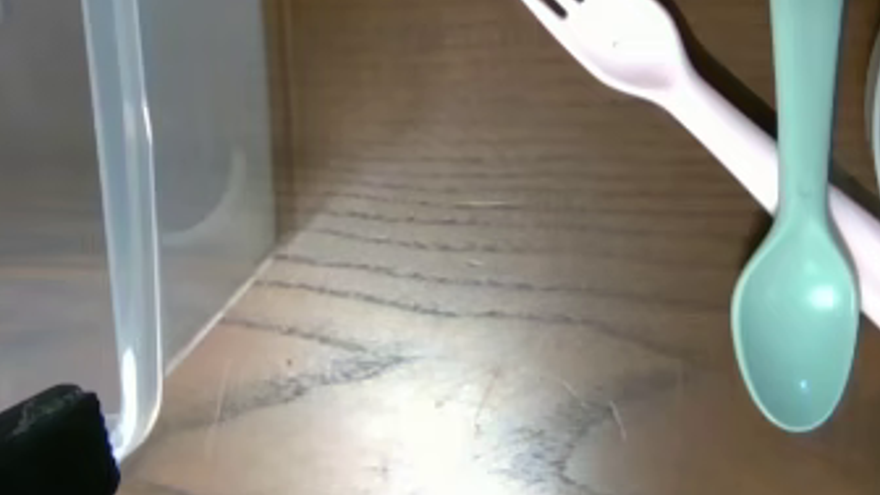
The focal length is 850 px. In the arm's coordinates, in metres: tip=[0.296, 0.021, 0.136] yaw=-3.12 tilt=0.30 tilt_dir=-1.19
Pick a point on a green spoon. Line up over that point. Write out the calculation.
Green spoon: at (797, 289)
Where the gripper would land: (548, 199)
Offset right in the image ≈ 0.069 m
Offset up in the image ≈ -0.021 m
Image right, in the arm's axes = (cos(yaw), sin(yaw)) = (cos(-3.12), sin(-3.12)) = (-1.000, -0.022)
Image up, in the arm's axes = (-sin(yaw), cos(yaw)) = (0.022, -1.000)
Move = offset right × image right + offset up × image up = 0.069 × (-1.000, -0.022) + (-0.021) × (0.022, -1.000) = (-0.069, 0.019) m
Target = tip + move = (0.296, 0.021) + (-0.069, 0.019) = (0.227, 0.040) m
Distance to move = √((-0.069)² + 0.019²) = 0.072 m
Lined up to begin with (within 0.02 m)? 0.072 ≥ 0.02, so no
